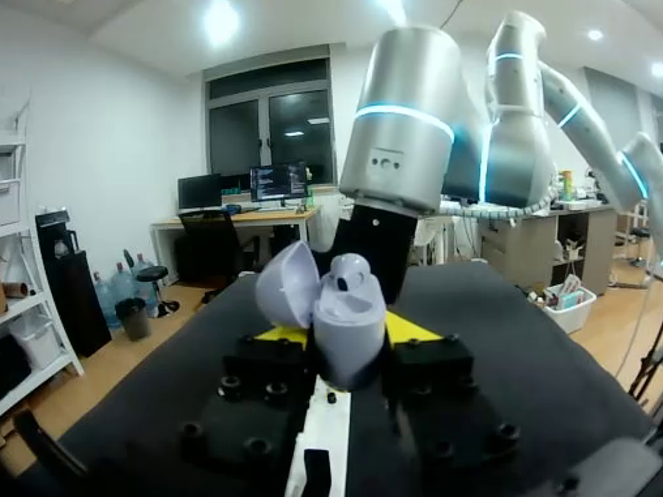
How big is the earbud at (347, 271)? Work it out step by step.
Actual size ~ 1.5 cm
Edge pixels: (333, 279), (367, 262)
Size in pixels = sqrt((367 - 333)**2 + (279 - 262)**2) = 38 px
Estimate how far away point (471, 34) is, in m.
2.353
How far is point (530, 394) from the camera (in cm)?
21.0
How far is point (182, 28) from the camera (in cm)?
171.5
